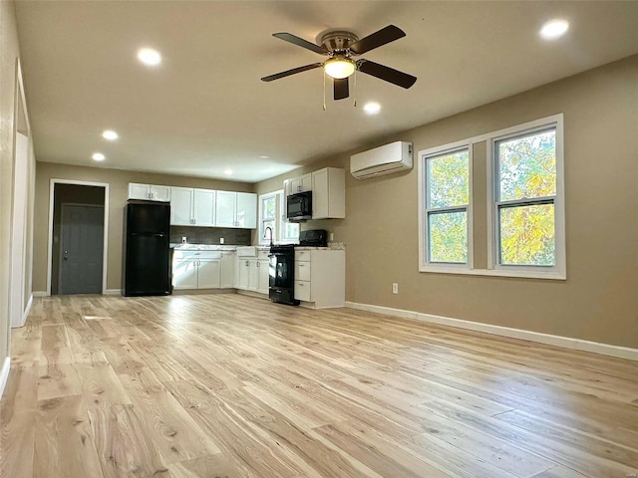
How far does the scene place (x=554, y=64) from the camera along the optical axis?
3541 mm

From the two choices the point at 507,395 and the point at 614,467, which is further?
the point at 507,395

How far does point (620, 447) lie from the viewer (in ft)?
5.73

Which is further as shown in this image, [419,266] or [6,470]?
[419,266]

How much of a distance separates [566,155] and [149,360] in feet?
12.5

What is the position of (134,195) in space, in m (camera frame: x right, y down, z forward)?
(-3.49, -0.82, 8.15)

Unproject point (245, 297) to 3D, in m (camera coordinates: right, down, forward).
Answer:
(-1.36, 1.08, 8.03)

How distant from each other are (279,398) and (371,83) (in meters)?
2.93

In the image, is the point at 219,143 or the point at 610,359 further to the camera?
the point at 219,143

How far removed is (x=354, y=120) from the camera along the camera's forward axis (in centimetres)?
514

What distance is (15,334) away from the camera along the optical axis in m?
4.04

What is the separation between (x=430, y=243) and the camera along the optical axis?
5168 millimetres

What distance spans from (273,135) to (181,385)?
396 centimetres

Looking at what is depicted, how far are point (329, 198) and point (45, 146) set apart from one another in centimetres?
438

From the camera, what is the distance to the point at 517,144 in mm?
4262

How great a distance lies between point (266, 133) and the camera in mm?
5695

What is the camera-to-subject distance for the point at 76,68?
3713 mm

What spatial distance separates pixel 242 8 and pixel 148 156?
4.93m

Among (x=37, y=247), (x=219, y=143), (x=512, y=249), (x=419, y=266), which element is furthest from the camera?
(x=37, y=247)

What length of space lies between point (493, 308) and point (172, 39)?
3.75 metres

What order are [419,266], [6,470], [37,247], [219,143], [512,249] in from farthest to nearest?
[37,247] → [219,143] → [419,266] → [512,249] → [6,470]

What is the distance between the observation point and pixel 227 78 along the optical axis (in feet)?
12.8

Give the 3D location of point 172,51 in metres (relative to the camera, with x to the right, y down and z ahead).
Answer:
(-1.14, -1.47, 3.38)
